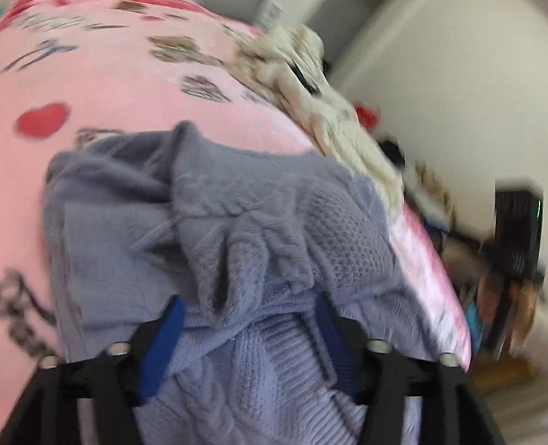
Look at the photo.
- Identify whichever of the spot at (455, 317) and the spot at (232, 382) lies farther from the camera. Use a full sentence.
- Out of the spot at (455, 317) and the spot at (232, 382), the one further from the camera is the spot at (455, 317).
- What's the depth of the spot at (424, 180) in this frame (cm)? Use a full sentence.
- The distance from the camera to the spot at (424, 180) is 153.3 cm.
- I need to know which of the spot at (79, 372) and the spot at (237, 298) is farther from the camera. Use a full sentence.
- In this photo, of the spot at (79, 372) and the spot at (237, 298), the more distant one is the spot at (237, 298).
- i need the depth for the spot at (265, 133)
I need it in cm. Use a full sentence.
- Relative to the camera, the spot at (265, 133) sits at a depth of 44.6 cm.
